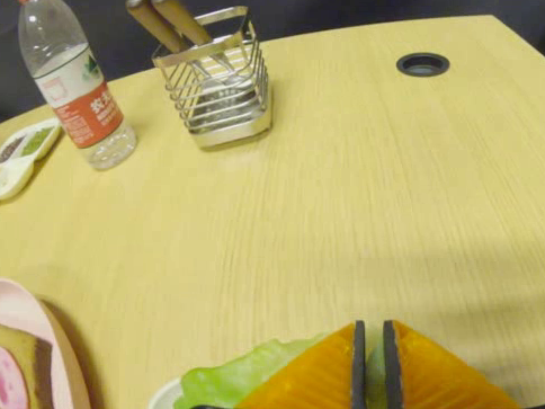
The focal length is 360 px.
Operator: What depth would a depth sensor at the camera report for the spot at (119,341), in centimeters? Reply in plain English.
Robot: Looking through the camera, the spot at (119,341) is about 20.2 cm away.
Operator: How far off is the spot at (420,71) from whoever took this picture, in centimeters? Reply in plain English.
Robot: Measured from the camera, the spot at (420,71) is 33.2 cm away.
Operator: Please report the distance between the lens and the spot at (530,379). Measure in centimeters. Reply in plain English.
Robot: The spot at (530,379) has a depth from the camera of 11.6 cm.
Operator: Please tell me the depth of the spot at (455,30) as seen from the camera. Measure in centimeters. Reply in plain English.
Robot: The z-distance from the camera to the spot at (455,30) is 39.3 cm.
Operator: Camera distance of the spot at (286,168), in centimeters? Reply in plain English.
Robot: From the lens, the spot at (286,168) is about 27.6 cm away.
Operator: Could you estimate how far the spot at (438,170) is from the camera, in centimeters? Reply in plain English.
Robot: In this image, the depth of the spot at (438,170) is roughly 22.6 cm.
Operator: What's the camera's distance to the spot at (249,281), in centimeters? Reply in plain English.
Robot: Along the camera's viewing axis, the spot at (249,281) is 21.0 cm out.
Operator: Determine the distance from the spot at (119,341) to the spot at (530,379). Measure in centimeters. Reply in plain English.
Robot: The segment joining the spot at (119,341) and the spot at (530,379) has a length of 22.9 cm.
